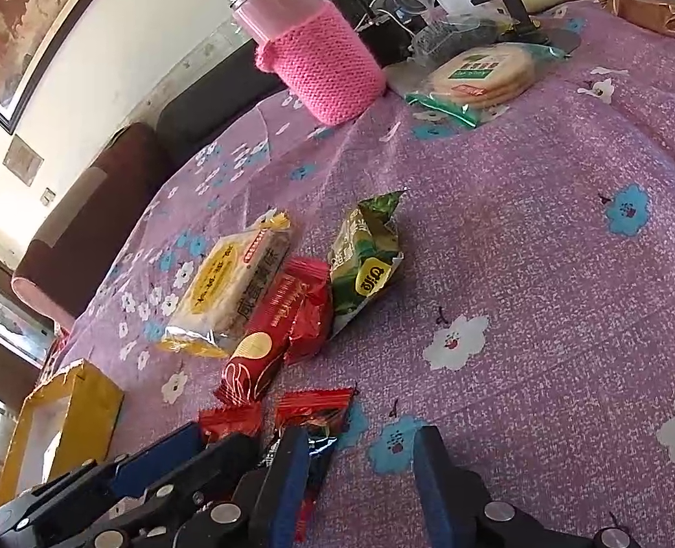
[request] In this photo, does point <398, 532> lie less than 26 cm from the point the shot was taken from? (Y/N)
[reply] Y
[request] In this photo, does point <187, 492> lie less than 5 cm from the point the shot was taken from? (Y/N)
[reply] N
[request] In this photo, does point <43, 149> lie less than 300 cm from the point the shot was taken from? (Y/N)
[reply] Y
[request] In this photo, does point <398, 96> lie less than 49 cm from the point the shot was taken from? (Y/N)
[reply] Y
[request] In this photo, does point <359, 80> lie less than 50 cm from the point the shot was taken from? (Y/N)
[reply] Y
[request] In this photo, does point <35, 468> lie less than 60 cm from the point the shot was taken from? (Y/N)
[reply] Y
